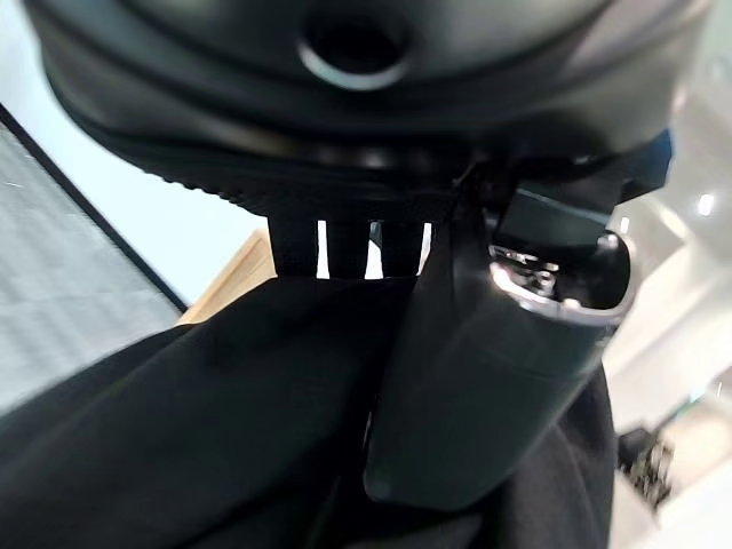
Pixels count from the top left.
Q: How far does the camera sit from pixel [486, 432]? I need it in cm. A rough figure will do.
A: 6 cm
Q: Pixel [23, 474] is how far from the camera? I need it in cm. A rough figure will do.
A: 6 cm
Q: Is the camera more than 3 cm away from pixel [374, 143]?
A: yes
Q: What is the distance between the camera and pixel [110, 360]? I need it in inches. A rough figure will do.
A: 4 in
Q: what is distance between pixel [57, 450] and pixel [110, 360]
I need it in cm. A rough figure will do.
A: 3 cm
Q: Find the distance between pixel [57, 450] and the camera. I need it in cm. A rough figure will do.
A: 6 cm
